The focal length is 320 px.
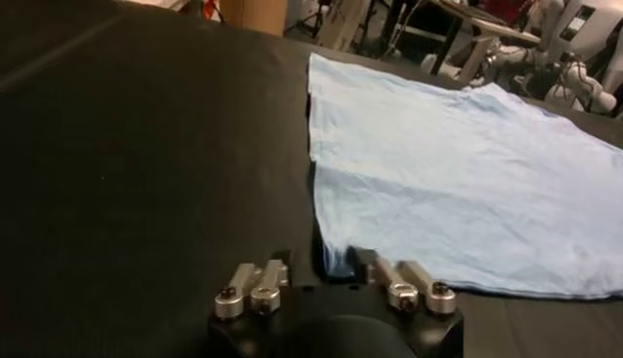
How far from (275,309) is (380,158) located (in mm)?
241

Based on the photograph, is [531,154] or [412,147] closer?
[412,147]

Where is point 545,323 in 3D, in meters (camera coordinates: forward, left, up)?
(0.245, -0.181, -0.111)

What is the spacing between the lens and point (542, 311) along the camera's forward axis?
253mm

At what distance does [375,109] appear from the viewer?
0.45m

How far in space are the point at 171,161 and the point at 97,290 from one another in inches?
5.00

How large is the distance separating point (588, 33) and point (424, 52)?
88.99 inches

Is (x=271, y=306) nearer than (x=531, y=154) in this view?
Yes

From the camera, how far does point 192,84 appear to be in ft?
1.29

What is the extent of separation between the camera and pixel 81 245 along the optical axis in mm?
207

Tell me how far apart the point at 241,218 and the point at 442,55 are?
251.7cm

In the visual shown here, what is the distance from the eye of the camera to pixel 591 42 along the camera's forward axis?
1607mm

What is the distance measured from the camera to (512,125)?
0.52 meters

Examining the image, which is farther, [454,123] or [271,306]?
[454,123]

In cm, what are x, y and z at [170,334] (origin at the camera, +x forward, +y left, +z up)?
(18.0, 8.0, -8.7)

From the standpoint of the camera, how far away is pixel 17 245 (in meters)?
0.20

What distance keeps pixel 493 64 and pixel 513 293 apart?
6.882ft

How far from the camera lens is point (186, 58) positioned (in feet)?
1.45

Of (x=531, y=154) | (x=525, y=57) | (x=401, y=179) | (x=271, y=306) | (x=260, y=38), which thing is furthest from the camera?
(x=525, y=57)

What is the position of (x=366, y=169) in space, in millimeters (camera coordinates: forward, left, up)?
(328, -56, 10)

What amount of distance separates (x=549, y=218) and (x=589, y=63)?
6.239 feet

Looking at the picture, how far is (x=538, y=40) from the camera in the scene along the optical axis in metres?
1.55

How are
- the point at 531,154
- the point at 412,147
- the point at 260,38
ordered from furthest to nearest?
the point at 260,38 → the point at 531,154 → the point at 412,147
